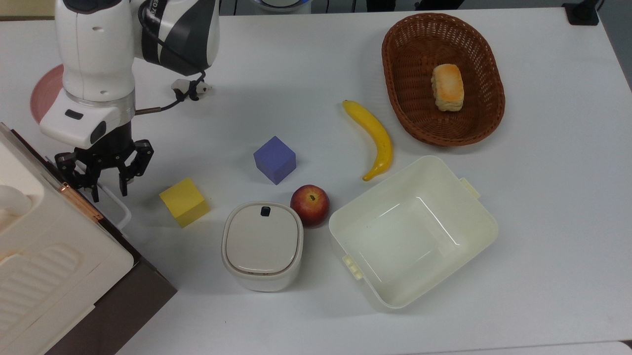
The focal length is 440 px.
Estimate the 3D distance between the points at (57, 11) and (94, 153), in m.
0.20
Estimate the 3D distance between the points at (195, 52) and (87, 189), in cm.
29.8
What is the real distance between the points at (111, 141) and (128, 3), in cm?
19.8
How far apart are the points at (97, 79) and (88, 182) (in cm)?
21.4
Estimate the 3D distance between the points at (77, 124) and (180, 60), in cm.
15.4
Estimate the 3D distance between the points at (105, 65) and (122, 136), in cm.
13.0
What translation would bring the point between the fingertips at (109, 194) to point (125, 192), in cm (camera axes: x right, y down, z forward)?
2.6, -0.2, 0.1
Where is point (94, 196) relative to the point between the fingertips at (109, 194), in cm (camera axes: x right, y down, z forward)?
-1.1, 0.3, -3.0
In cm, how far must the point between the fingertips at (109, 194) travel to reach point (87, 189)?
4.5
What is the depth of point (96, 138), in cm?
56.7
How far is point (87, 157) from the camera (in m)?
0.65
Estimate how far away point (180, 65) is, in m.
0.60
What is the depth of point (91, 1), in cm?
48.7
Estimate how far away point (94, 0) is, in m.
0.49
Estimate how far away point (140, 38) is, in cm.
58.1
